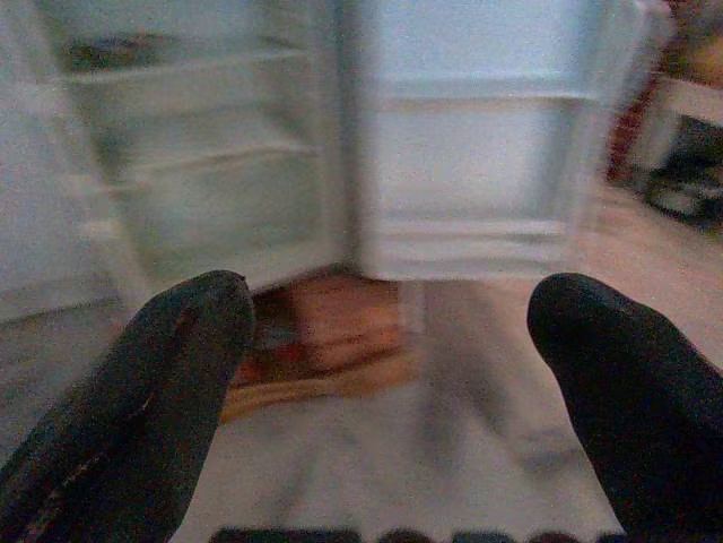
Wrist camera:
**How far away from the viewer does the spot at (556, 321) sit in metres?**
0.094

**How far is the spot at (192, 355) from me, looking through this camera in metres?**
0.073

**How far apart are the spot at (382, 257) and the spot at (231, 285) in real space, point to point in metres?**
0.723

**Give me the depth of the spot at (304, 481). In metres, please.**
0.829

**The spot at (610, 94): how much farther than the spot at (231, 285) in metres?**
0.538

**How far are the spot at (610, 94) and the spot at (437, 376) from each other in metres?**
0.629

**How far away does the spot at (437, 376) sit from the point where this was shot in metres?**
1.004

**Between the spot at (304, 481) and the spot at (556, 321), what's the distance in metres?**
0.836

